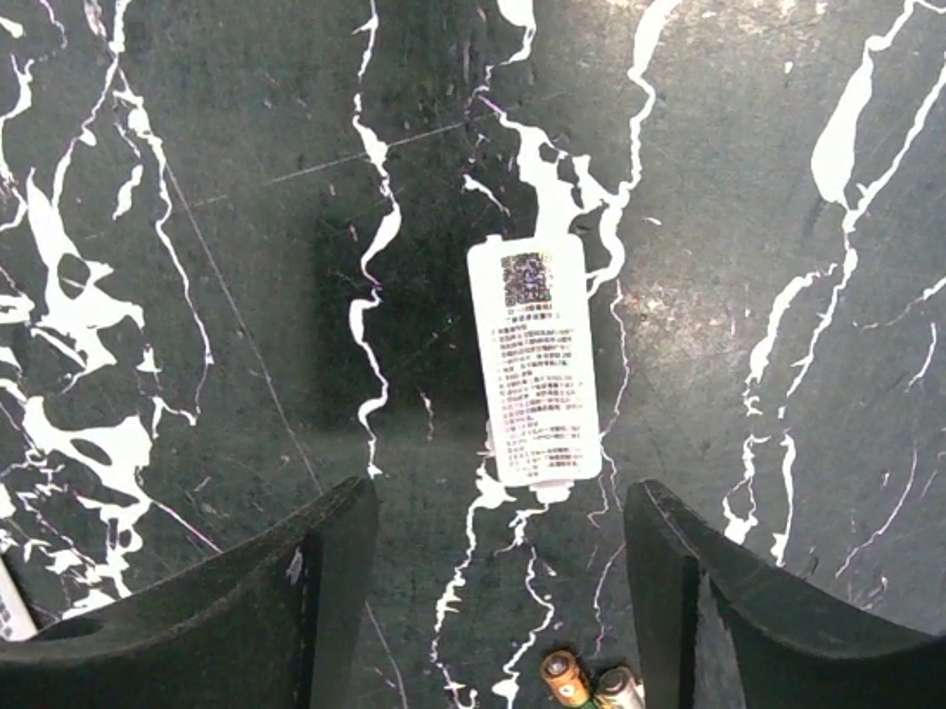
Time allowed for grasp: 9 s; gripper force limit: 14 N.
How far left/right must the TCP travel to sit in line with the small white labelled cover near <535, 360> in metres? Number only. Use signs: + is right.
0.008

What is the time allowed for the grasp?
9 s

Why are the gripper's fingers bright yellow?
The gripper's fingers are not bright yellow; they are black.

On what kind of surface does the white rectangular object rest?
It rests on a dark surface with white, marble-like veins.

So is the batteries near <594, 706> left of the fingers, or right of them?
right

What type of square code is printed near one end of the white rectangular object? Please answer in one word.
QR

